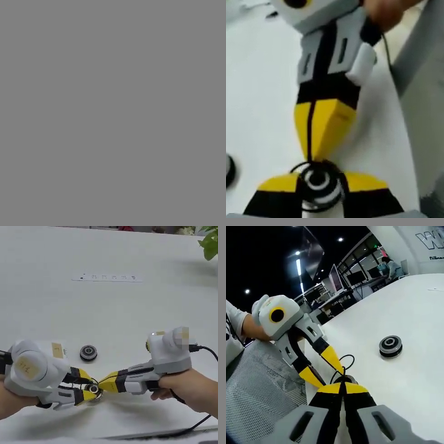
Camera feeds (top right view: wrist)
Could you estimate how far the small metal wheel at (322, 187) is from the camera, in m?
around 0.119 m
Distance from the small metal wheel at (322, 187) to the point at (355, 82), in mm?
around 81 mm
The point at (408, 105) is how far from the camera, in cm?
around 24.8 cm
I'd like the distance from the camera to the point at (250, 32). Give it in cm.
around 44.2 cm
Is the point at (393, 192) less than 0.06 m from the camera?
no
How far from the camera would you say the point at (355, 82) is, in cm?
around 13.2 cm
